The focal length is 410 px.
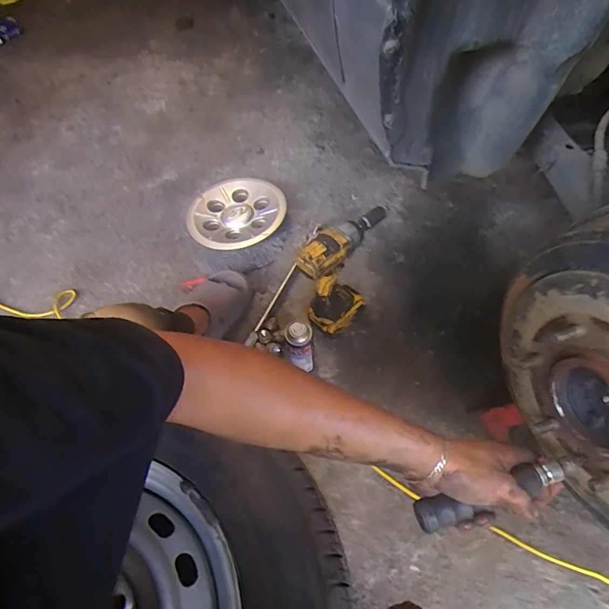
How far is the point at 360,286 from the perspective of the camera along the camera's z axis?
96.6 cm

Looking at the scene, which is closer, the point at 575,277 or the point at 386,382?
the point at 575,277

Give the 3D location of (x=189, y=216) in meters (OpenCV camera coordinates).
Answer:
(-0.314, -0.241, 1.134)

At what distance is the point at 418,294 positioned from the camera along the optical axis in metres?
0.960

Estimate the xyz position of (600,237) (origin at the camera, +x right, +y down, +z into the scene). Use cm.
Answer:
(24.5, -5.5, 34.3)

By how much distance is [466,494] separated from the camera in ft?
1.178

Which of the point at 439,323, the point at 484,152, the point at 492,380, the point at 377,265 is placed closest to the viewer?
the point at 484,152

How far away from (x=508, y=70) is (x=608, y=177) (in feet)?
0.754

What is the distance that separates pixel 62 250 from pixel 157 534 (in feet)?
2.869

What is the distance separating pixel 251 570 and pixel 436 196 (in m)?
0.941

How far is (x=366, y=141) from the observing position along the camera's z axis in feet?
4.320

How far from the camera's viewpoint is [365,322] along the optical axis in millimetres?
907

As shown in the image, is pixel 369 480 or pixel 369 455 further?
pixel 369 480

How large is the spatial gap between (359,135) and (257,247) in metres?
0.573

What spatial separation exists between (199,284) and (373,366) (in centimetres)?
44.0

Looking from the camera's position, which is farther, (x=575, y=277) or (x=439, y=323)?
(x=439, y=323)

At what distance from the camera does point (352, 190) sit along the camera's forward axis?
1.197 metres

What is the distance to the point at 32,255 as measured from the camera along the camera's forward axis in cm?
113.0

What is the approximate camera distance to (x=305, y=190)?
3.945 ft

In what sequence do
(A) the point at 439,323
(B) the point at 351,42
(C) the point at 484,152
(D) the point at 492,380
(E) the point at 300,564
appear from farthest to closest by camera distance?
(A) the point at 439,323 > (D) the point at 492,380 > (C) the point at 484,152 > (B) the point at 351,42 > (E) the point at 300,564

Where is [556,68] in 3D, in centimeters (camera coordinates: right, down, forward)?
(33.3, -31.1, 54.8)

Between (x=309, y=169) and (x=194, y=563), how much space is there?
105.4cm

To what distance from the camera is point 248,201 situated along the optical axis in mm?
1150
